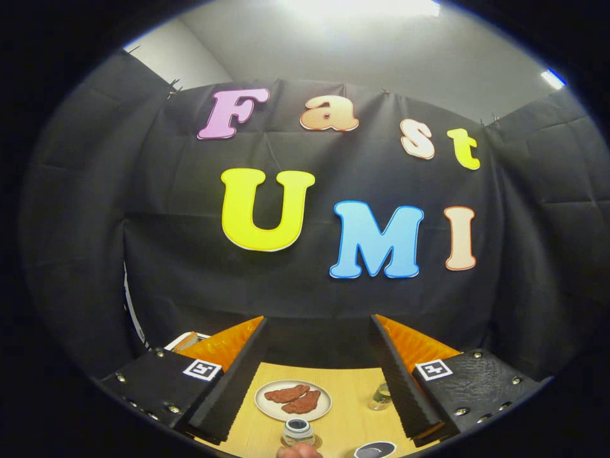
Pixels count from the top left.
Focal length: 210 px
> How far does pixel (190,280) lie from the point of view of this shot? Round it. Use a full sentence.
Pixel (190,280) sits 64 cm from the camera.
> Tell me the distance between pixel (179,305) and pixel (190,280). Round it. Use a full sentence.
The actual distance between pixel (179,305) and pixel (190,280) is close to 13 cm.
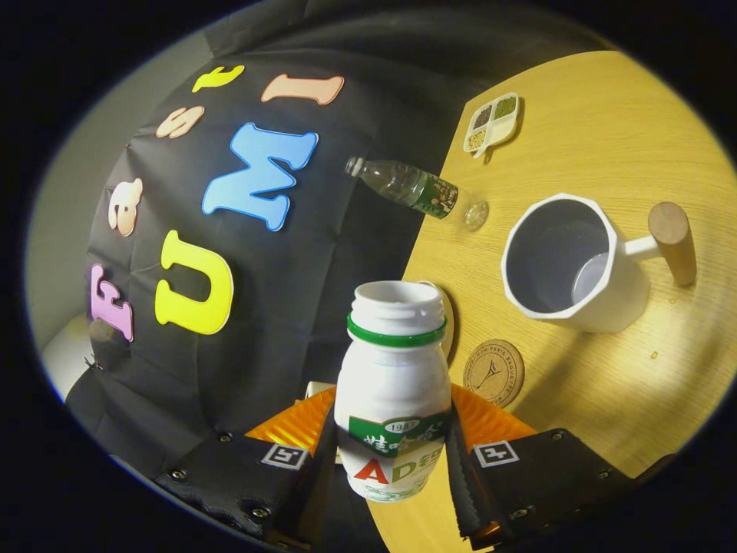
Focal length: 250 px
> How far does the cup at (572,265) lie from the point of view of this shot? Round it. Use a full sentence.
The cup at (572,265) sits 15 cm from the camera.
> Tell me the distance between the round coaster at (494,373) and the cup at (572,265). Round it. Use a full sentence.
The actual distance between the round coaster at (494,373) and the cup at (572,265) is close to 16 cm.
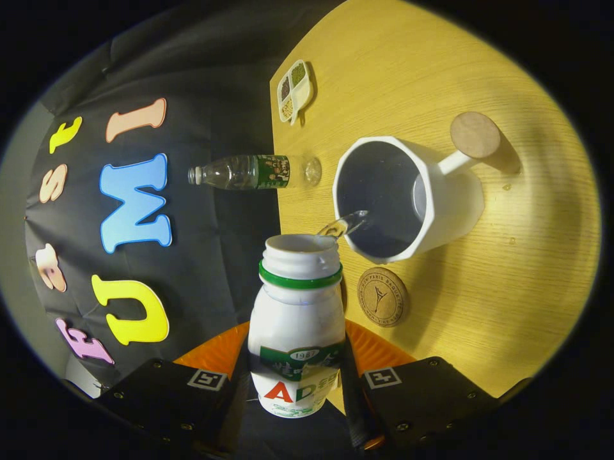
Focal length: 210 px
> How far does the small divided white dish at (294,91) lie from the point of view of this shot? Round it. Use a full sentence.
The small divided white dish at (294,91) sits 36 cm from the camera.
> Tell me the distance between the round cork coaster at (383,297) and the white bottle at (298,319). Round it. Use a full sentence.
The actual distance between the round cork coaster at (383,297) and the white bottle at (298,319) is close to 20 cm.
